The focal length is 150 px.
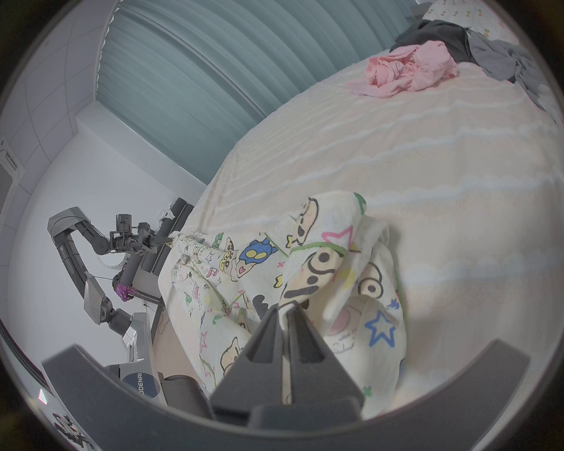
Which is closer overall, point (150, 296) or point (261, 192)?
point (261, 192)

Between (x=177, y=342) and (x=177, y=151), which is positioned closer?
(x=177, y=342)

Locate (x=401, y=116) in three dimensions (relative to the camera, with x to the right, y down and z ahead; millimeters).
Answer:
(194, -176, 171)

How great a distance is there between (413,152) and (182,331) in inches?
21.17

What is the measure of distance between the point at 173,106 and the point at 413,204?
7.302ft

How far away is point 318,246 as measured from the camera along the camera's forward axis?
0.084 m

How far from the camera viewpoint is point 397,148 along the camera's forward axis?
15.3 cm

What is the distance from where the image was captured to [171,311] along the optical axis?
374mm

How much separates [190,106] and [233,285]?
1963mm

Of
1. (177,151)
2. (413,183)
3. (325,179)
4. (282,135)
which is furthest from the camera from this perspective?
(177,151)

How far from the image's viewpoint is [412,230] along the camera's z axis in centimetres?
10.6

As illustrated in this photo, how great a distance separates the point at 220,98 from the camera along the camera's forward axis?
1.163m

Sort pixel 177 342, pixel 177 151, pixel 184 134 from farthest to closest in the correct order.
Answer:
pixel 177 151
pixel 184 134
pixel 177 342

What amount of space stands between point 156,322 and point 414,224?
9.634 ft

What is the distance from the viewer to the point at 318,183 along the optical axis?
0.225 meters

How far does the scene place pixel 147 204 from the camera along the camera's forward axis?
5.930 ft

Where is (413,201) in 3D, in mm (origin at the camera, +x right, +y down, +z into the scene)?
(126, -23, 115)

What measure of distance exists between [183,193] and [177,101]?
1.337 m

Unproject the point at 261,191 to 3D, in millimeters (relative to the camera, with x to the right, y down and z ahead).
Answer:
(-46, -80, 349)

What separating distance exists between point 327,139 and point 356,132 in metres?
0.067

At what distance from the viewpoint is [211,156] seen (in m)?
1.866

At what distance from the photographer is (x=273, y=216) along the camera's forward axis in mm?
260

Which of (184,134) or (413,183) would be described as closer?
(413,183)
